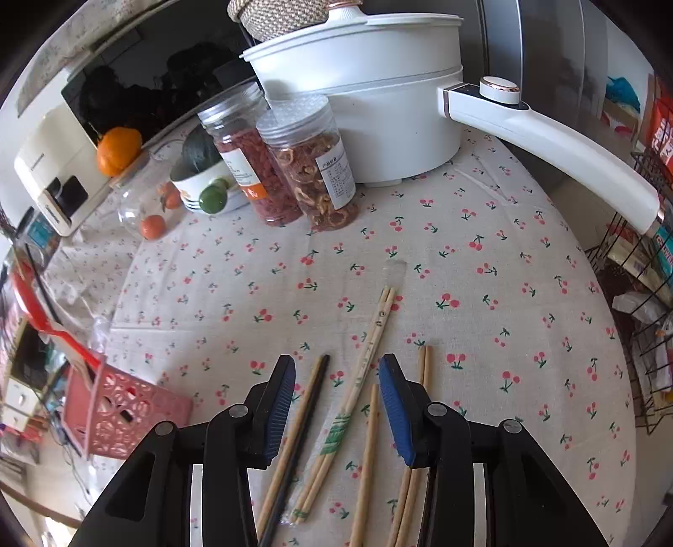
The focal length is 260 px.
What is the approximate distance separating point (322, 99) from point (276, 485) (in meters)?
0.277

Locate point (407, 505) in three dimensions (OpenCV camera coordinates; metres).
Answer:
(0.043, 0.129, 0.118)

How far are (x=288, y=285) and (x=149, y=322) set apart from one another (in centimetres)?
18.8

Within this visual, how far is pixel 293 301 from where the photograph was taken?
8.41 inches

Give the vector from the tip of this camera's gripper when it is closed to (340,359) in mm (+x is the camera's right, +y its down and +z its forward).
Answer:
(0, 8, 52)

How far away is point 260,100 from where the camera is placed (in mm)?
160

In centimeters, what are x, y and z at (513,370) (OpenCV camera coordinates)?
(12.0, 5.1, 14.3)

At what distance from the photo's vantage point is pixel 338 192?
20.5 cm

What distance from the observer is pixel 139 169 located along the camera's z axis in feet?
0.831

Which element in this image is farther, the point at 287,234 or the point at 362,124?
the point at 287,234

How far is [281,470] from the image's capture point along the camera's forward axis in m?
0.147

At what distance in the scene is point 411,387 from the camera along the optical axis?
9.3 cm

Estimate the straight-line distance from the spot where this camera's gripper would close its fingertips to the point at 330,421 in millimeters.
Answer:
58

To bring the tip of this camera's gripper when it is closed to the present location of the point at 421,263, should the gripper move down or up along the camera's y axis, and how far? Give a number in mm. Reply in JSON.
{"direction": "up", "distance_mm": 63}

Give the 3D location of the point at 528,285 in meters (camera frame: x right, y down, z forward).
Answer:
(0.152, -0.009, 0.167)

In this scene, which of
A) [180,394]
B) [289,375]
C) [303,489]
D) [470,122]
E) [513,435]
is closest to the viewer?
[513,435]

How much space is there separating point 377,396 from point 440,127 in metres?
0.236

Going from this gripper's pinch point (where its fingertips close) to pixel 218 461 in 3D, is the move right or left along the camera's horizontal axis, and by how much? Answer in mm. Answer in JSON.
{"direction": "left", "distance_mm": 33}

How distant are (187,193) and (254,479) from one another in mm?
307

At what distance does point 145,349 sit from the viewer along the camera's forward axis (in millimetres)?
231

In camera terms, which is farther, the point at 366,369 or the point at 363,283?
the point at 363,283

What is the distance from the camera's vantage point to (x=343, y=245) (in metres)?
0.229

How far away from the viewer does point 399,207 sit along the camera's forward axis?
0.236 metres

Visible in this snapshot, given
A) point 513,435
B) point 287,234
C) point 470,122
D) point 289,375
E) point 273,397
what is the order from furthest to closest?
point 287,234
point 470,122
point 289,375
point 273,397
point 513,435

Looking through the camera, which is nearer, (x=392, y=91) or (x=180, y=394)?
(x=392, y=91)

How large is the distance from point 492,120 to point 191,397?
1.124ft

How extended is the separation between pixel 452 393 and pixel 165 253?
372 mm
